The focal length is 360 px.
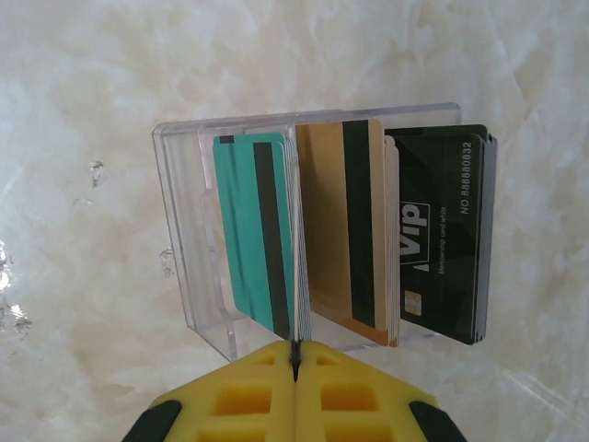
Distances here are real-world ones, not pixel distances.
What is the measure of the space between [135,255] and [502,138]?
0.751ft

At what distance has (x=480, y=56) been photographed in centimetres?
21.2

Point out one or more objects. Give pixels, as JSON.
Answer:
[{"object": "clear three-slot card tray", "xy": [179, 229]}, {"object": "single edge-on card", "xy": [295, 336]}]

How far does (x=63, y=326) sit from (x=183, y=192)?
0.282ft

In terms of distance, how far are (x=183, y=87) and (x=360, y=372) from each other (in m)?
0.146

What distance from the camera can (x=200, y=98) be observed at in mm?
169

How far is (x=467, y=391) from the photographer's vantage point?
276 mm

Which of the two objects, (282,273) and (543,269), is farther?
(543,269)

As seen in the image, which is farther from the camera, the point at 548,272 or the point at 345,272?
the point at 548,272

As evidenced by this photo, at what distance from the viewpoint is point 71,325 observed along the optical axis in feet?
0.568

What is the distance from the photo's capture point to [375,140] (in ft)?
0.430

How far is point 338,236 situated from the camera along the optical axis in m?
0.155

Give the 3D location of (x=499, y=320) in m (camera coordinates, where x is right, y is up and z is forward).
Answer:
(0.154, -0.072, 0.269)

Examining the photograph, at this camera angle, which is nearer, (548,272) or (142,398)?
(142,398)

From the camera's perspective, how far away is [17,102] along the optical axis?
0.147 m

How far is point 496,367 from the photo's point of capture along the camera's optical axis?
0.280 metres

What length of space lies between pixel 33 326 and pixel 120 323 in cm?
3.7

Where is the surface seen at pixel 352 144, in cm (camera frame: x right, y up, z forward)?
(2.2, 3.1, 13.9)
